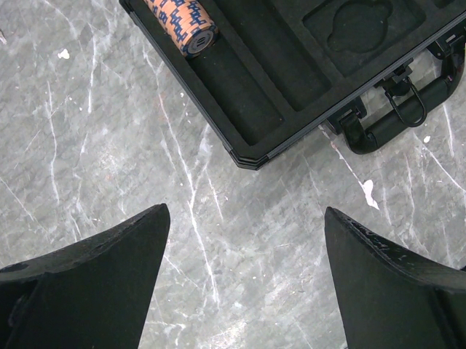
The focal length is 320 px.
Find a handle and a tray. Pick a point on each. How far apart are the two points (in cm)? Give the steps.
Handle: at (408, 115), depth ~ 30.9 cm
Tray: at (301, 54), depth ~ 28.6 cm
Difference across the image ~ 12.1 cm
Depth difference = 30.9 - 28.6 = 2.3 cm
Distance = sqrt(difference across the image**2 + depth difference**2) = sqrt(12.1**2 + 2.3**2) = 12.3 cm
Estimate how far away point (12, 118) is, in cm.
33.9
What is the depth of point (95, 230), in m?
0.338
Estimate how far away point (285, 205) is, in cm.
33.4
